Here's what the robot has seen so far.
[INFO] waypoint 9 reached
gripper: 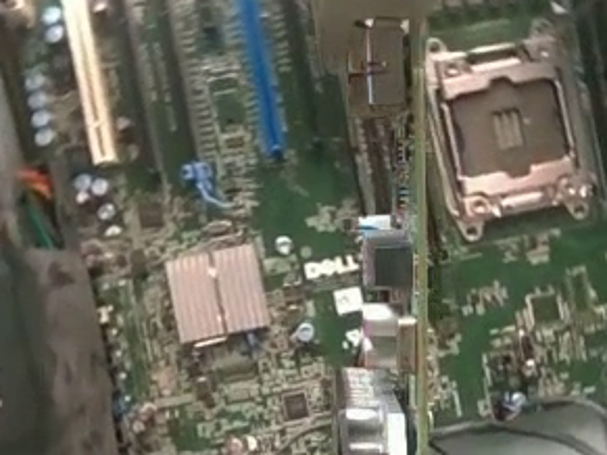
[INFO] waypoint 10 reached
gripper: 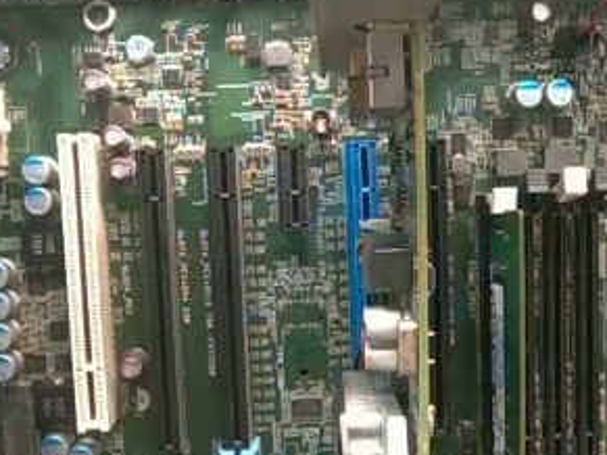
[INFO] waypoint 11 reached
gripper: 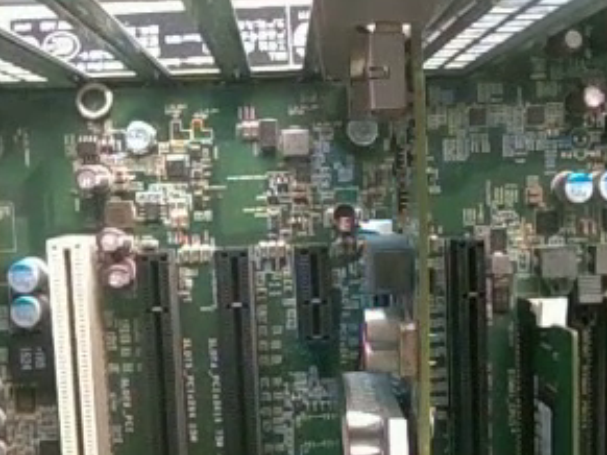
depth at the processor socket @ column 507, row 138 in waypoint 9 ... 406 millimeters
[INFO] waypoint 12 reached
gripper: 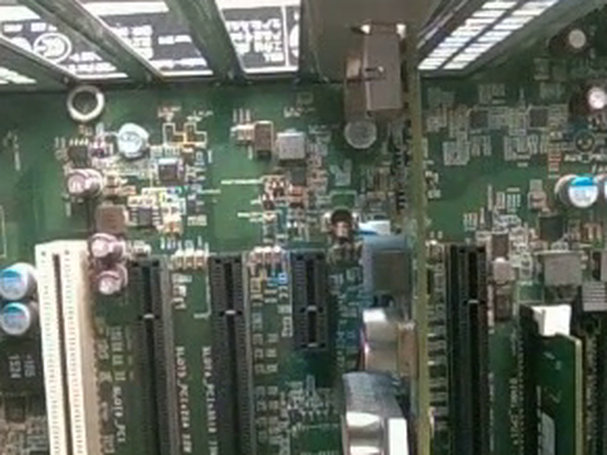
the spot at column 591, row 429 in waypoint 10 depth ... 250 millimeters
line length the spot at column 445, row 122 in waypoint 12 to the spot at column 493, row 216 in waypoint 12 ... 27 millimeters
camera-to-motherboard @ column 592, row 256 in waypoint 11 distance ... 219 millimeters
